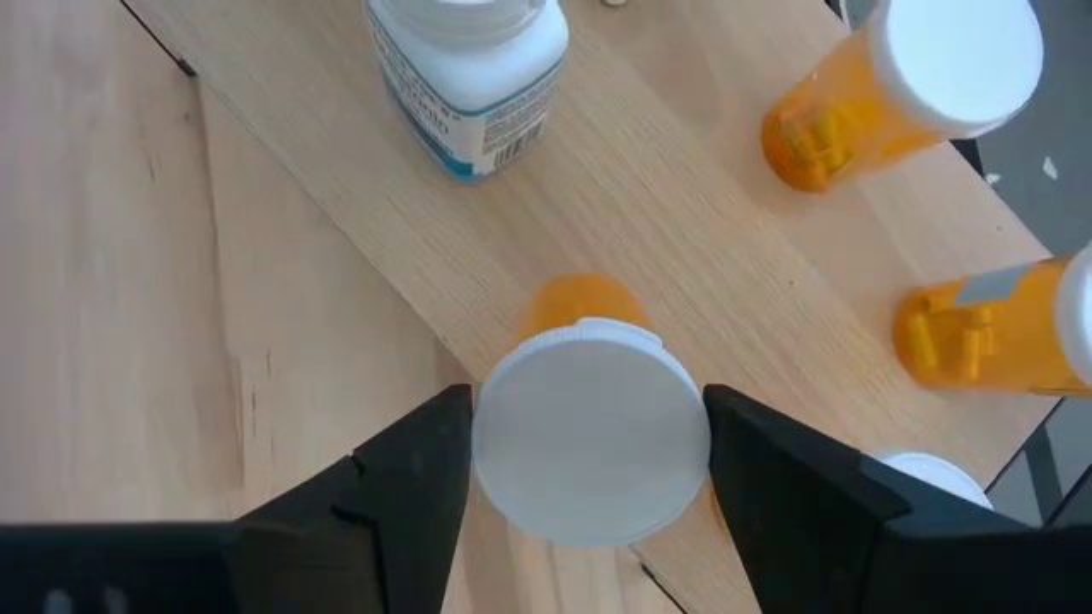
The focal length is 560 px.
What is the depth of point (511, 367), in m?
0.098
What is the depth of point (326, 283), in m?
0.319
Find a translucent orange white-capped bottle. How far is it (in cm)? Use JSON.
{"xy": [927, 79], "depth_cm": 13.8}
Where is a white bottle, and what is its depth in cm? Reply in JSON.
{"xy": [471, 52], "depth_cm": 11.9}
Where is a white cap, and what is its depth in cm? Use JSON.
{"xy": [589, 418], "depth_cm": 9.9}
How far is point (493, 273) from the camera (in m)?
0.184
